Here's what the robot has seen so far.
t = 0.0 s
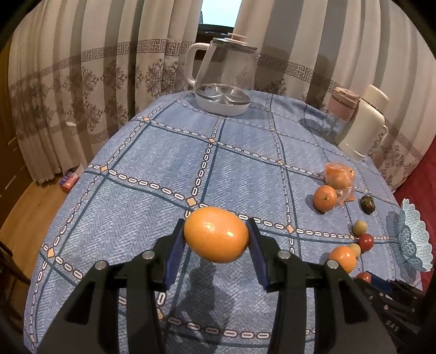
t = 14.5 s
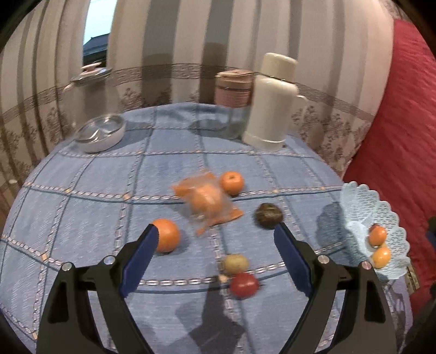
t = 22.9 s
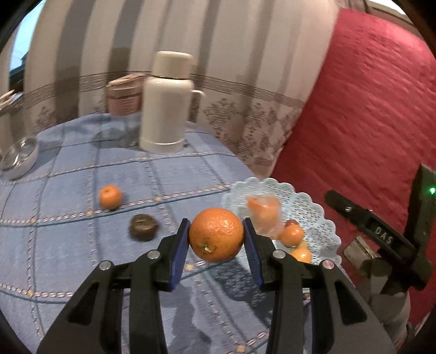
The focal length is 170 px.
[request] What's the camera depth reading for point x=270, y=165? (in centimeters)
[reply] 105.5
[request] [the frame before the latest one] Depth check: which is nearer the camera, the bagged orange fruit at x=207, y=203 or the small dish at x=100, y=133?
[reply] bagged orange fruit
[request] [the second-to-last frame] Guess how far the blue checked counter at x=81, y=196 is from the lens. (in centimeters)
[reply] 21.7
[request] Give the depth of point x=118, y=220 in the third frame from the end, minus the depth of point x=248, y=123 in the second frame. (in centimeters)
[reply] -25.6
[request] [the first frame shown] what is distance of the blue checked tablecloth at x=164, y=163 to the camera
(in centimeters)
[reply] 22.1
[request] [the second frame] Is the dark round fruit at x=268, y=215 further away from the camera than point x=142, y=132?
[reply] No.
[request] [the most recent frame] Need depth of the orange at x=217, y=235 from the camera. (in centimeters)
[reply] 10.0
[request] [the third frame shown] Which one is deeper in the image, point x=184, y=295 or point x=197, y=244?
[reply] point x=184, y=295
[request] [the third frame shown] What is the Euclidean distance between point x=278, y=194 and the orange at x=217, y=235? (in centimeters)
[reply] 24.7
